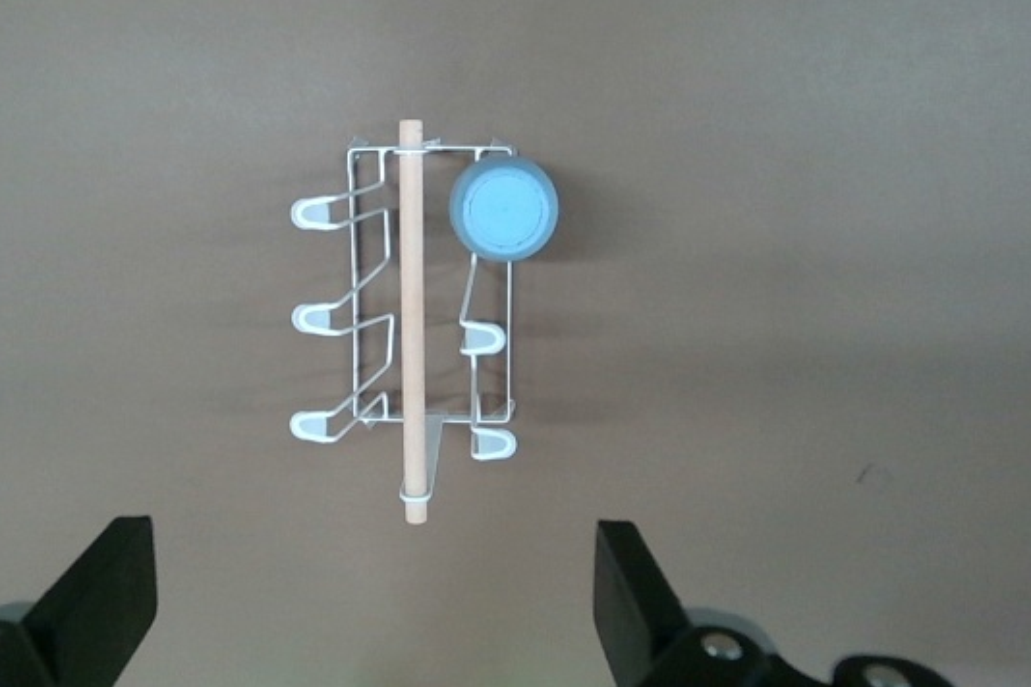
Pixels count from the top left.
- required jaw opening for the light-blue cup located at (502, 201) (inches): 2.6
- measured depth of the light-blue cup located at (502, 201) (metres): 0.450
